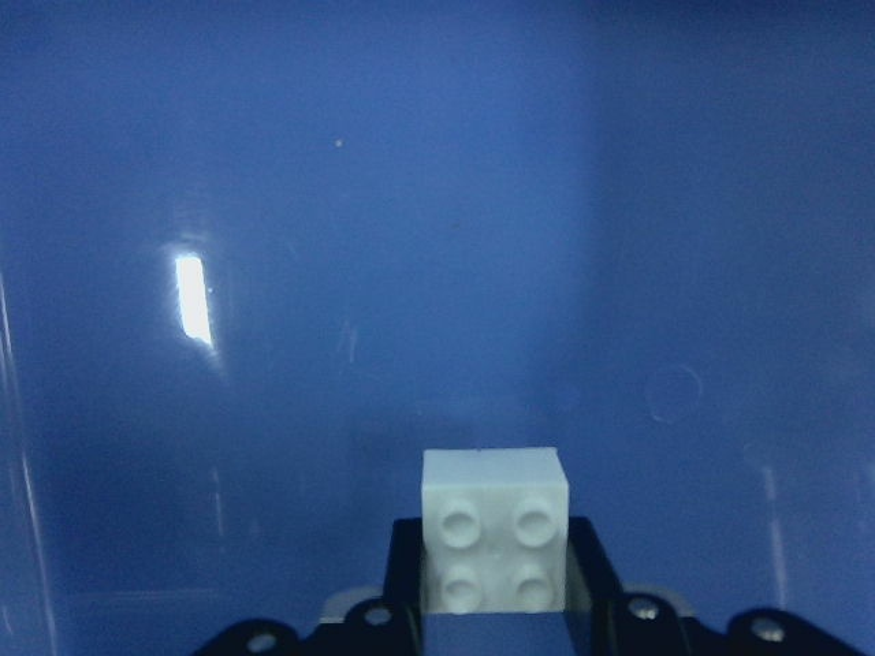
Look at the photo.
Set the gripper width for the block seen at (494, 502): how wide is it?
Just about 3.2 cm.
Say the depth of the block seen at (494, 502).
13.9 cm or so.
